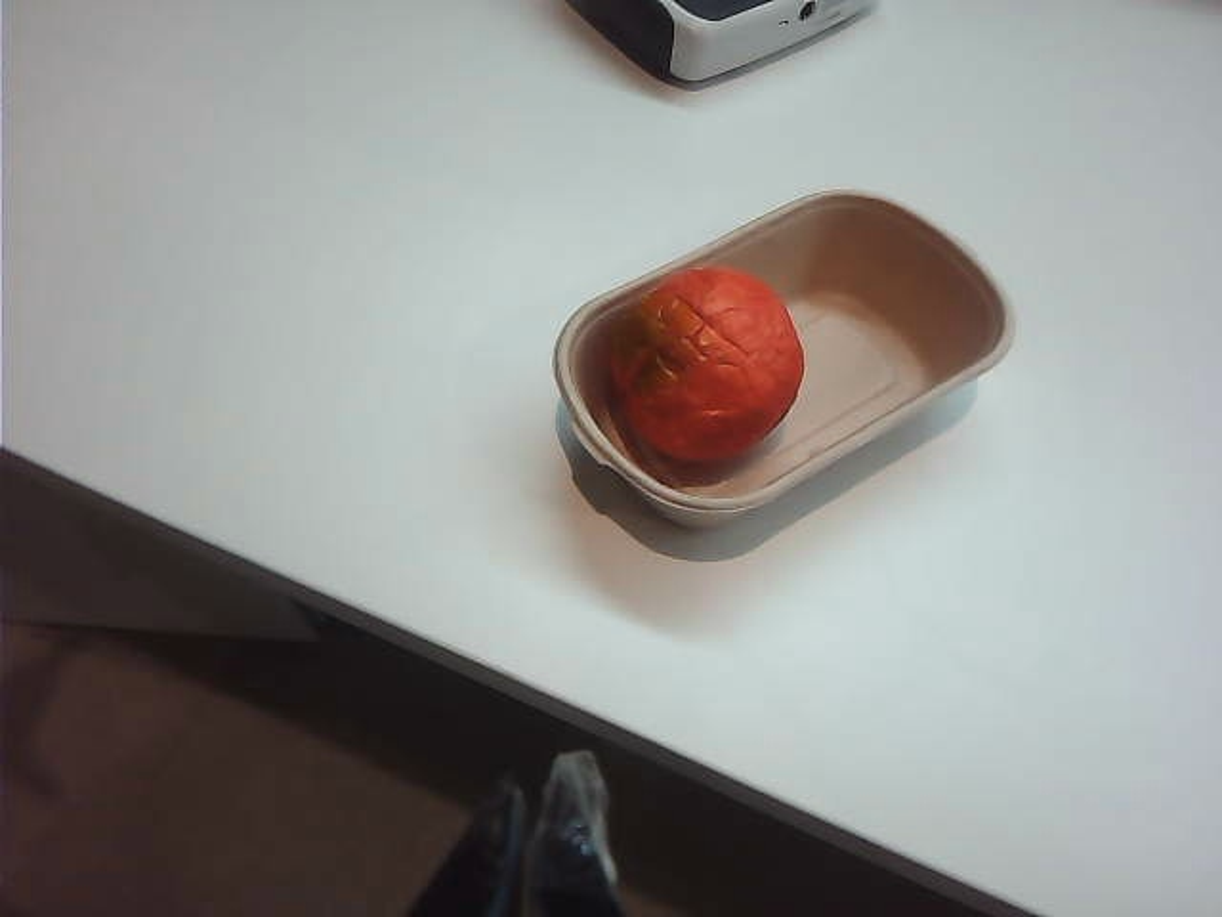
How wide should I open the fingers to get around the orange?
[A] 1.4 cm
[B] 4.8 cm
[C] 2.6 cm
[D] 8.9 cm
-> D
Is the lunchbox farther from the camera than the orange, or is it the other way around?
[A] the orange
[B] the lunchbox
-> B
